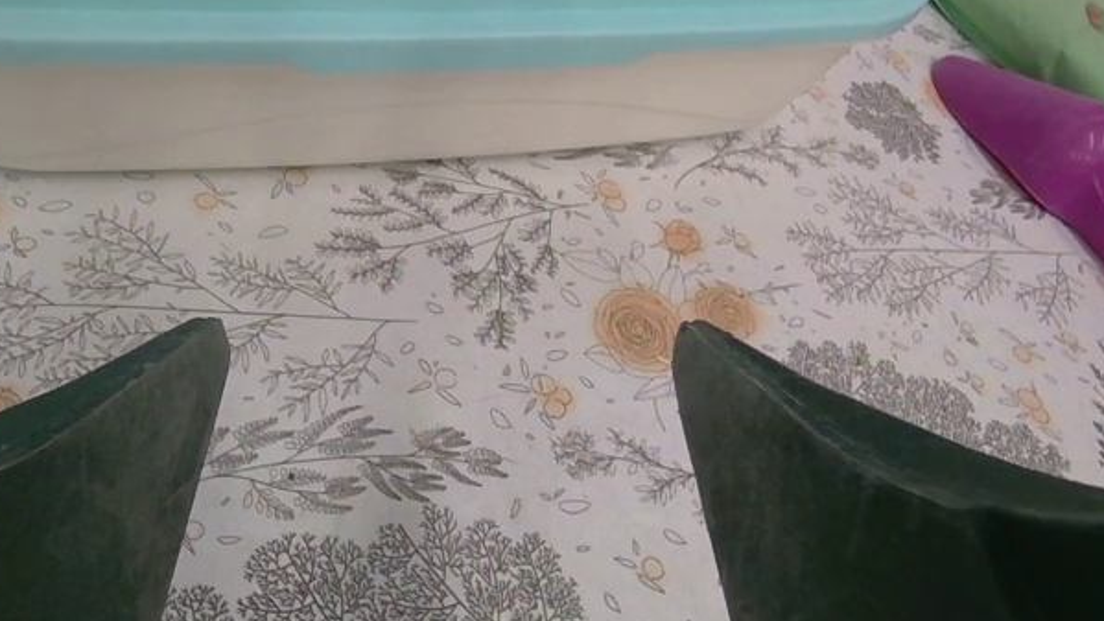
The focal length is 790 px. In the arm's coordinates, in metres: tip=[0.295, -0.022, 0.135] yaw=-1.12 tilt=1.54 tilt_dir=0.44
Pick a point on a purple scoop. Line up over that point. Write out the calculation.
Purple scoop: pixel (1047, 131)
Going straight down, the gripper lands at: (375, 544)
Gap right in the picture ≈ 0.337 m
Gap up in the picture ≈ 0.220 m
Picture right, in the arm's axes = (cos(yaw), sin(yaw)) = (cos(-1.12), sin(-1.12)) = (0.436, -0.900)
Picture up, in the arm's axes = (-sin(yaw), cos(yaw)) = (0.900, 0.436)
Move = gap right × picture right + gap up × picture up = 0.337 × (0.436, -0.900) + 0.220 × (0.900, 0.436) = (0.345, -0.207) m
Target = tip + move = (0.295, -0.022) + (0.345, -0.207) = (0.640, -0.229) m
Distance to move = √(0.345² + (-0.207)²) = 0.402 m
Already lined up (within 0.02 m)? 0.402 ≥ 0.02, so no
